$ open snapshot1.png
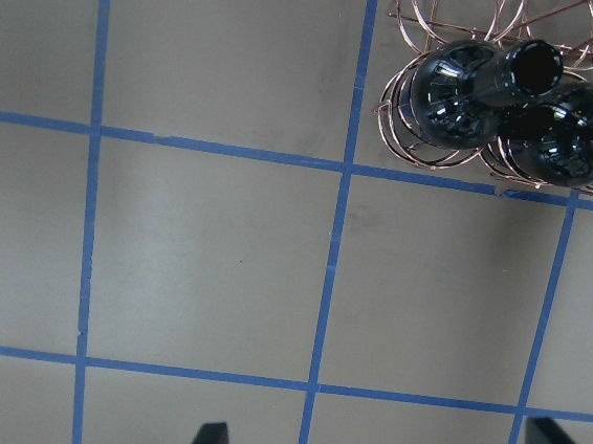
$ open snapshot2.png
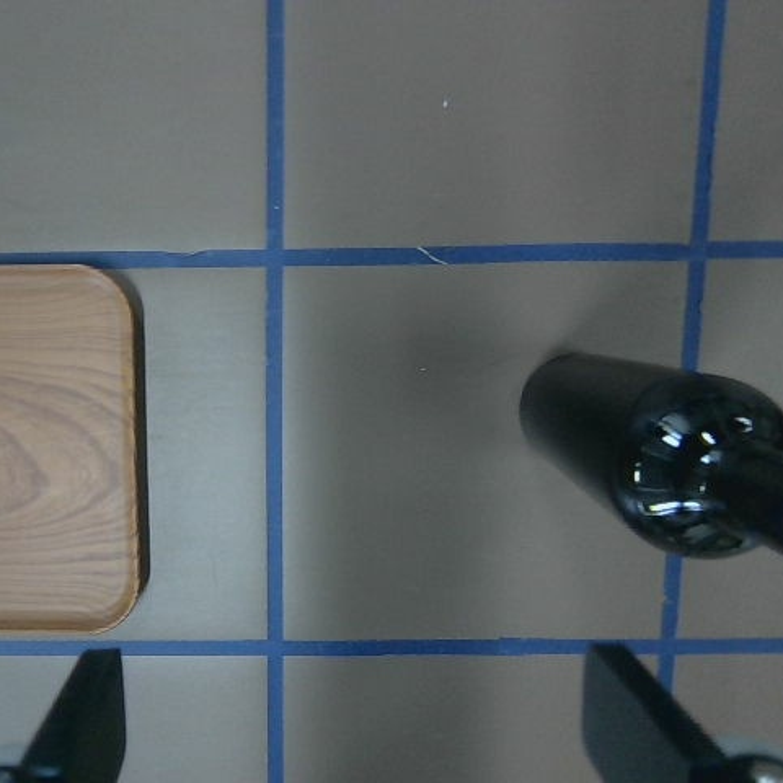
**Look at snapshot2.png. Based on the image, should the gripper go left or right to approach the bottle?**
right

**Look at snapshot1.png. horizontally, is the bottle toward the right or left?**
right

